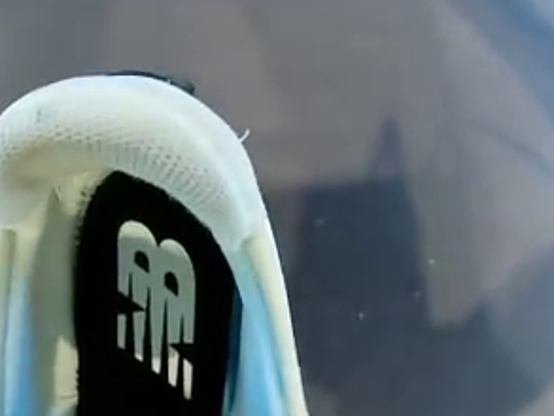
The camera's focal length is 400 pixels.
* **3D distance between pixel x=277, y=40 and pixel x=53, y=14 (m):** 0.109
* **straight-line distance pixel x=314, y=159 to pixel x=282, y=131 (m):** 0.020
* **viewer distance to pixel x=282, y=131 (m):** 0.184
* **pixel x=352, y=405 depth from viewpoint (m):** 0.185
